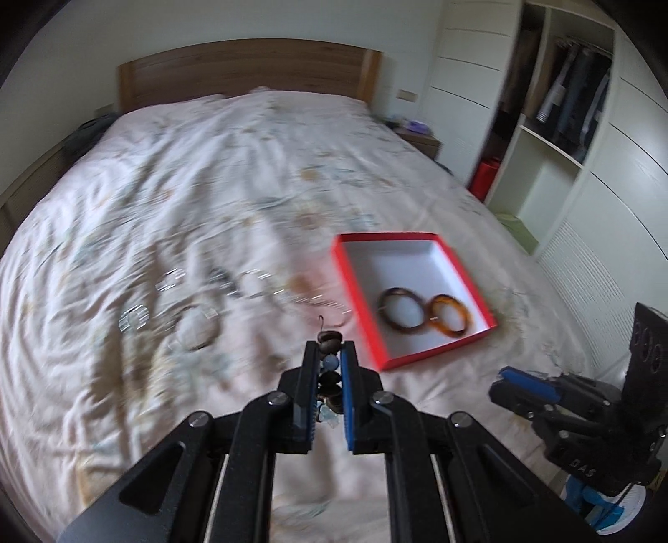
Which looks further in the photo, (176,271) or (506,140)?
(506,140)

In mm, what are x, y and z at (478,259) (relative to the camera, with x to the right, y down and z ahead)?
(303, -46, 464)

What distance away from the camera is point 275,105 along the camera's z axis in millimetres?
1067

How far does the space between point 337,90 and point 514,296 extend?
5.812ft

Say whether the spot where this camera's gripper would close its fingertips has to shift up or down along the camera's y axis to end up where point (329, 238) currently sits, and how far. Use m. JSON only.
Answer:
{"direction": "up", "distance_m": 0.109}

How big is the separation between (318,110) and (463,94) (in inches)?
42.82

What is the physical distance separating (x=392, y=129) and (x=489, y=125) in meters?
0.708

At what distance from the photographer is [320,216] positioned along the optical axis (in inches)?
18.77

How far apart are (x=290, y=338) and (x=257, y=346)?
0.043 meters

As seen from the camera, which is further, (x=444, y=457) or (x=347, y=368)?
(x=347, y=368)

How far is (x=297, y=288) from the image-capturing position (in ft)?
1.185

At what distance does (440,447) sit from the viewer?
6.0 centimetres

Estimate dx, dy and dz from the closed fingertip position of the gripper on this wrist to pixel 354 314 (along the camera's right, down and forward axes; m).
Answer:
(0.032, 0.011, 0.221)

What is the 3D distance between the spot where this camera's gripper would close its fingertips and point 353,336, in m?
0.202

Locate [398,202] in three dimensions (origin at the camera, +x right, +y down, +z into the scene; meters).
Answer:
(0.156, -0.181, 0.558)

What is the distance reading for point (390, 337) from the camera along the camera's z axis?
328 mm

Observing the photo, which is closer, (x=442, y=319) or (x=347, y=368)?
(x=347, y=368)

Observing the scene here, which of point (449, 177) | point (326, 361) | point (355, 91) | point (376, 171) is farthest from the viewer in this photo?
point (355, 91)

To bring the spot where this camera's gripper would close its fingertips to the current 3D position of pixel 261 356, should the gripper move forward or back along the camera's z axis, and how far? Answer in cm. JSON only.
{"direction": "forward", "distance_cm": 15.6}

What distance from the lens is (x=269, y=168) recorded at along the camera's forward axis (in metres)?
0.607

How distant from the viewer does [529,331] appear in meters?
0.361

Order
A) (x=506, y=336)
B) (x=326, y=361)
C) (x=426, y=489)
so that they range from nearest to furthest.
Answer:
(x=426, y=489) → (x=326, y=361) → (x=506, y=336)

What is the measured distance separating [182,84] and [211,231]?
5.208 ft

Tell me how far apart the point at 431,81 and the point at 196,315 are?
2.314 meters

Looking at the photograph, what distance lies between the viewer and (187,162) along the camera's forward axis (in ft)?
2.004

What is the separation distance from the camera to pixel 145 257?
13.09 inches

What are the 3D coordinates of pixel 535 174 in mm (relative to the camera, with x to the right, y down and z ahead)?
(1500, -780, 1306)
